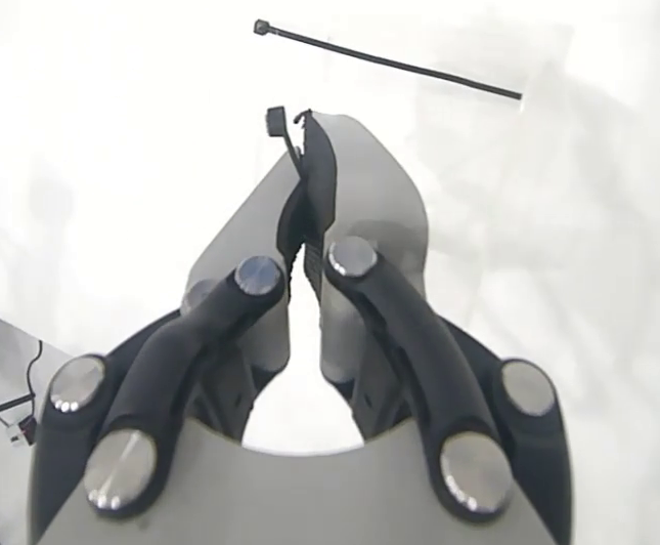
From where the picture was taken, the point at (x=63, y=391) is about 0.069 m away.
Looking through the camera, the point at (x=426, y=145) is about 0.185 m away.
Of the pair the point at (x=503, y=106) and the point at (x=203, y=391), the one farther out is the point at (x=503, y=106).
The real-world distance between the point at (x=625, y=59) and the point at (x=249, y=386) is approximately 0.149 m.
The point at (x=625, y=59) appears at a camera distance of 0.139 m.
The point at (x=481, y=225) lies at roughly 0.190 m from the camera.
The segment joining the point at (x=503, y=106) and the point at (x=203, y=391) has a length of 0.146 m.
